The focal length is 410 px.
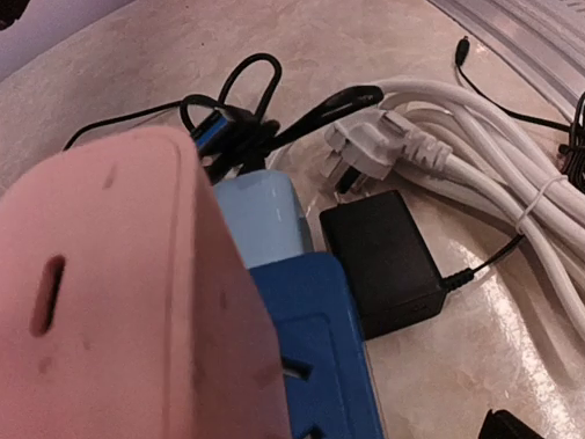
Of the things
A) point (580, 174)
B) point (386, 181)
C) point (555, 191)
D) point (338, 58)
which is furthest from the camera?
point (338, 58)

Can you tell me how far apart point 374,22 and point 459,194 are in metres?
0.186

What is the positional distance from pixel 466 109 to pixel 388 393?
0.119 meters

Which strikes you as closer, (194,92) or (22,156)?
(194,92)

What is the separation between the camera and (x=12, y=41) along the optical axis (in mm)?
523

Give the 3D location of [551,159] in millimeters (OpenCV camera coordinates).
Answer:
(132, -32, 179)

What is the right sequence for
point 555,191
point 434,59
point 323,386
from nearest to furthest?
point 323,386 → point 555,191 → point 434,59

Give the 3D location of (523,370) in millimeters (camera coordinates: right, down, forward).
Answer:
(87, 56, 130)

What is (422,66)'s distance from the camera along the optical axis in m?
0.243

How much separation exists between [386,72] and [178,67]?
0.575 feet

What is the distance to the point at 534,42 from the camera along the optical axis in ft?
0.766

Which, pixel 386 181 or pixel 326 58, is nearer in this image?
pixel 386 181

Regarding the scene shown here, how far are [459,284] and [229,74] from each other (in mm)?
224

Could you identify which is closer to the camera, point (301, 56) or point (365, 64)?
point (365, 64)

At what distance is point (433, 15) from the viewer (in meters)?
0.278

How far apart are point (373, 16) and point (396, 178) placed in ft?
0.567

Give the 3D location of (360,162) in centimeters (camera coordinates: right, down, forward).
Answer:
(2.9, -2.4, 17.2)

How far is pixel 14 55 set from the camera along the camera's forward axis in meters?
0.543

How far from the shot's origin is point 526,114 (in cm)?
20.0

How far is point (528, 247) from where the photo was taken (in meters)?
0.157

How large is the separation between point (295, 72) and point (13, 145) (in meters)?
0.296

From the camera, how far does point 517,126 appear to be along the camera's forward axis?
0.484 ft

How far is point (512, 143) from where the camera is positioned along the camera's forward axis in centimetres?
14.9
